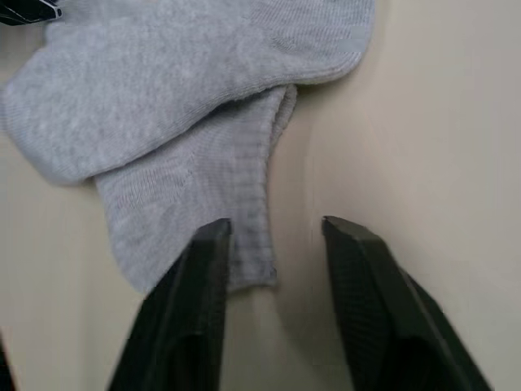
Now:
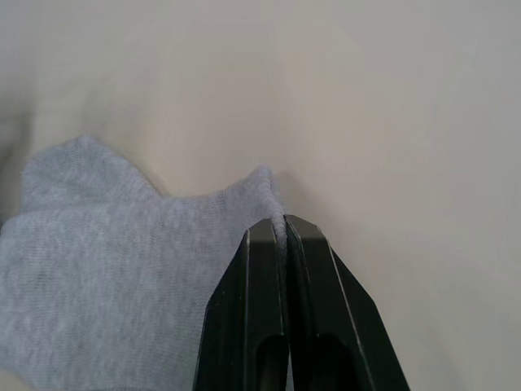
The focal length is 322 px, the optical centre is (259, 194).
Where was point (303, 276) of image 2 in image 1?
on the gripper
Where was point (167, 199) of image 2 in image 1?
[163, 0]
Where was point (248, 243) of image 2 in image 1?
on the gripper
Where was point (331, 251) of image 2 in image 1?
on the gripper
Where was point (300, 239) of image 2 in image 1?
on the gripper
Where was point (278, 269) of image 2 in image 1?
on the gripper
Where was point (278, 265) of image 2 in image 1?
on the gripper
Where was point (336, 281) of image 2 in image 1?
on the gripper
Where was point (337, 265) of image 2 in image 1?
on the gripper
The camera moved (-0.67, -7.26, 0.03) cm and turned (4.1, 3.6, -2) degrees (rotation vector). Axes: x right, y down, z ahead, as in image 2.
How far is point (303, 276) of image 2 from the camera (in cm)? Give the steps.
Same point in image 1: it moves with the camera, so can't triangulate
Depth ≈ 6.6 cm
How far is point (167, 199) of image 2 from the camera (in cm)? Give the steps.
Same point in image 1: (163, 0)
Lens distortion: small
Corrected for the turn = (163, 0) rotated by (-4.1, -3.6, 2) degrees = (151, 23)
Shift in y = 23 − 199 = -176 px
Pixels from centre = 23 − 194 = -171 px
Depth = (focal length × move down − pixels from centre × move ahead) / shift = (322 × (-7.26) − (-171) × 0.03) / (-176) = (-2337.72 − (-5.13)) / (-176) = -2332.59 / (-176) = 13.3 cm
